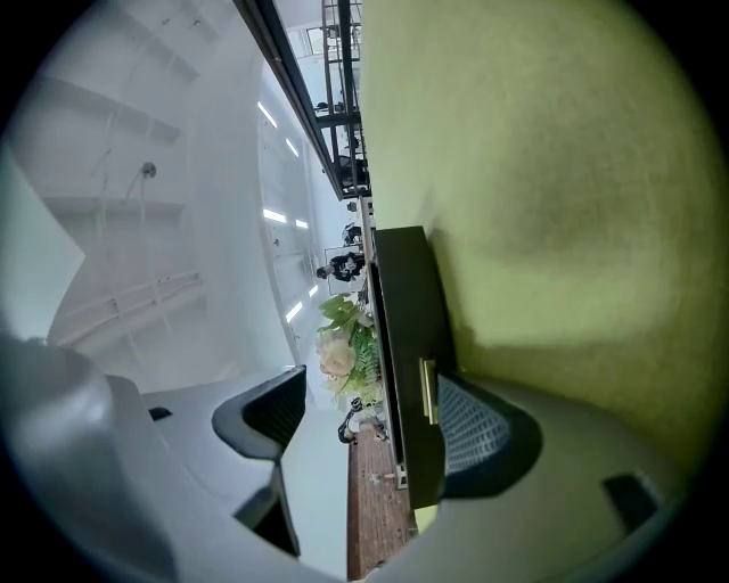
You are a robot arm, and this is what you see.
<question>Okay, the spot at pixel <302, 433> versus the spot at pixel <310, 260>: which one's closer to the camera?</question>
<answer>the spot at pixel <302, 433></answer>
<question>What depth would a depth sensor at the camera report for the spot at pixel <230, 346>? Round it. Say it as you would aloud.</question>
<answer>eight feet</answer>
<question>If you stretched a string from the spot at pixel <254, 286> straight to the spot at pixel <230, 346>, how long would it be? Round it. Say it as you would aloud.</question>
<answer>four feet</answer>
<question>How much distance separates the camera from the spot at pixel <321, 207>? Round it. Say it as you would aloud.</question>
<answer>seventeen feet</answer>
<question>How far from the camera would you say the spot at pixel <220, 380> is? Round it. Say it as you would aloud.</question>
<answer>seven feet</answer>
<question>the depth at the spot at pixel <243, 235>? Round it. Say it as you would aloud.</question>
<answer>seven feet</answer>
